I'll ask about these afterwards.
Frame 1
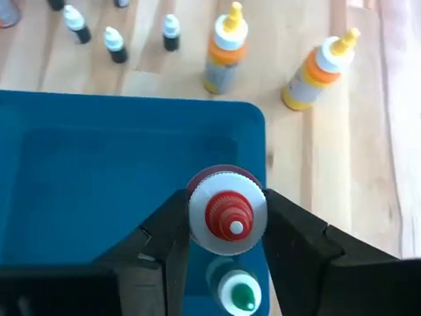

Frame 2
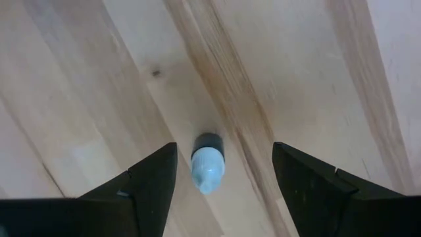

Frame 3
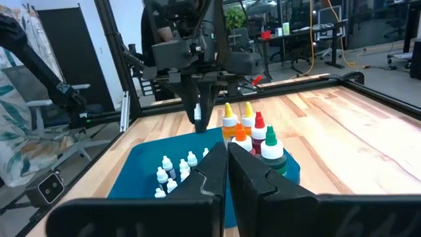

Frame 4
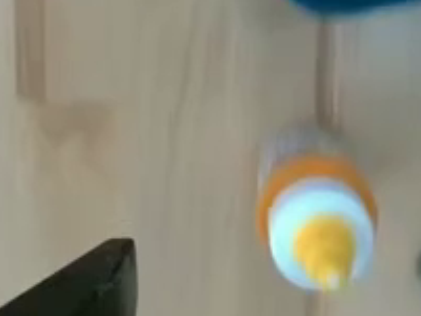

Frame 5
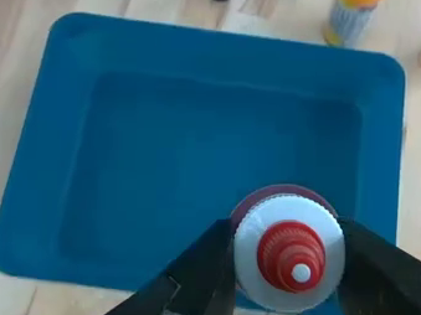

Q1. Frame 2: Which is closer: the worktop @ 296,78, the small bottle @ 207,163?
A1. That's the small bottle.

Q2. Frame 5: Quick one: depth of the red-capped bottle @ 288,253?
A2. About 3.4 inches.

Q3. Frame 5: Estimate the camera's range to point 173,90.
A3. Looks like 13.9 inches.

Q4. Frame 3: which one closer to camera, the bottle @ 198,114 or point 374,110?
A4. The bottle @ 198,114.

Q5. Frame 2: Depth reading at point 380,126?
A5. Roughly 5.1 inches.

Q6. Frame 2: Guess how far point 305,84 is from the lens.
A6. 5.0 inches, roughly.

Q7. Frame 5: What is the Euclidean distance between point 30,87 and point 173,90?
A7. Best guess: 4.8 inches.

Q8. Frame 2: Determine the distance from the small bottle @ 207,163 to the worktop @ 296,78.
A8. Just about 2.9 inches.

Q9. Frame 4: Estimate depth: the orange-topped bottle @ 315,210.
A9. That's 6.7 inches.

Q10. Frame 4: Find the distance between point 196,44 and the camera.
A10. That's 10.2 inches.

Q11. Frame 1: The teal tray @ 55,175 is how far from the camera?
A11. About 11.3 inches from the camera.

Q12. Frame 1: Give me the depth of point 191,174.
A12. Close to 11.9 inches.

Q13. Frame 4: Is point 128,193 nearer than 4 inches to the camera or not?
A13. nope

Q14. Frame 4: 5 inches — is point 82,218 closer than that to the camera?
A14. nope

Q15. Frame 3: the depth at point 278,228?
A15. 2.0 inches or so.

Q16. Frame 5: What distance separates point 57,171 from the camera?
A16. Depth: 12.9 inches.

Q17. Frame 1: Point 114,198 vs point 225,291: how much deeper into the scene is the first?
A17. About 3.9 inches.

